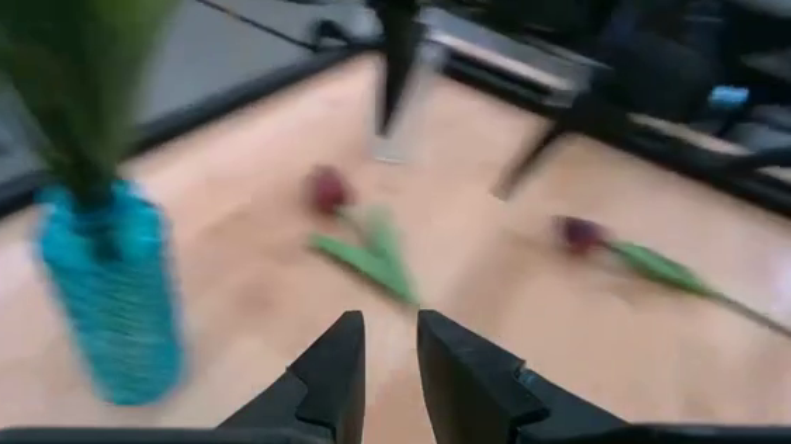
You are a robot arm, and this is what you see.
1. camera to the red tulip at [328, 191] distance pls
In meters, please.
I'd estimate 0.400 m.
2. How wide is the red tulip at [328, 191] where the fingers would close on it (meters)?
Roughly 0.037 m.
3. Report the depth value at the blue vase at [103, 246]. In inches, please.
Close to 7.5 in.
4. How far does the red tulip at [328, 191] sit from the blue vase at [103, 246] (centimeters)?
The distance is about 23.3 cm.
